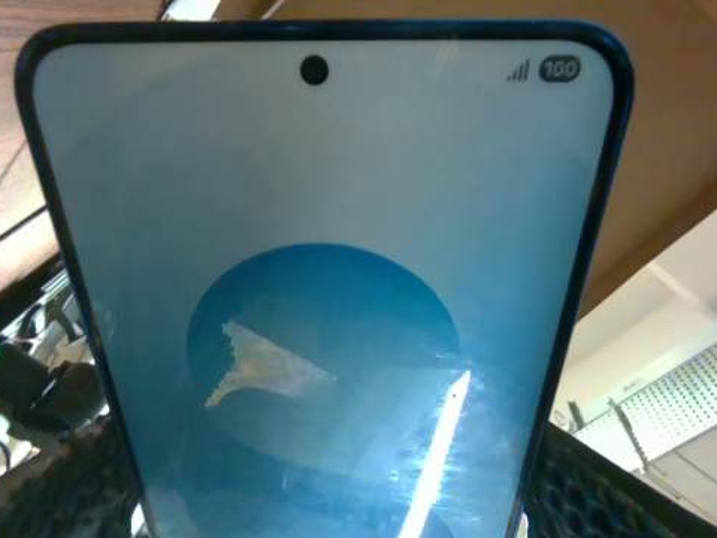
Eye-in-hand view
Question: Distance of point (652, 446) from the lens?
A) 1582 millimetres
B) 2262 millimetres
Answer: B) 2262 millimetres

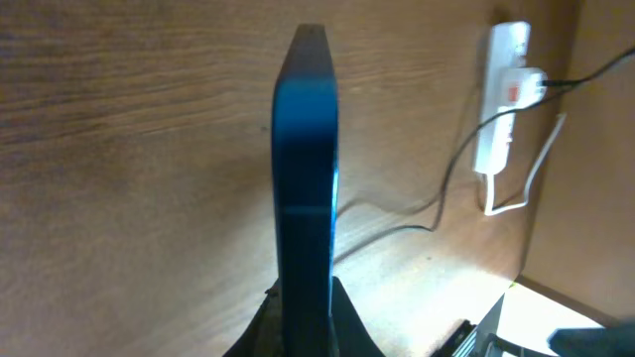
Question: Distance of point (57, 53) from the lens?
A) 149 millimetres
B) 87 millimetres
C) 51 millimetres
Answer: A) 149 millimetres

